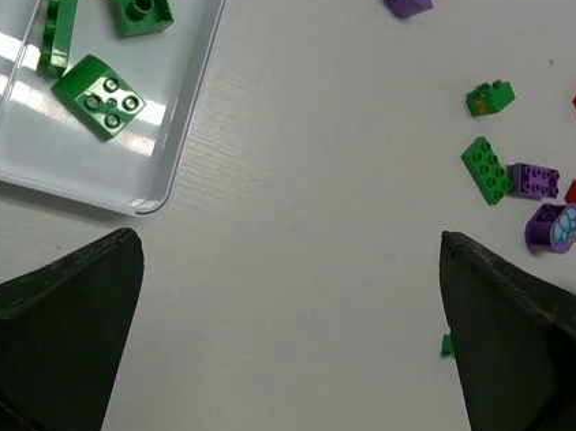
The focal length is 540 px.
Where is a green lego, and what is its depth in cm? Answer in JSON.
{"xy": [92, 89], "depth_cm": 33.4}
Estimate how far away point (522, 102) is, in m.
0.575
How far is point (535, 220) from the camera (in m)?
0.576
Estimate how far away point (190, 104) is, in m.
0.360
